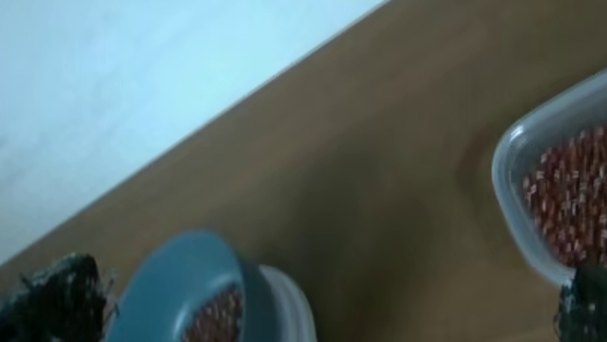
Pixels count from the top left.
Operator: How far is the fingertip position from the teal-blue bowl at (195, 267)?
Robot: approximately 0.391 metres
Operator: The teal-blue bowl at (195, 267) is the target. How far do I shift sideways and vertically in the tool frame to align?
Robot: left by 0.133 metres; down by 0.250 metres
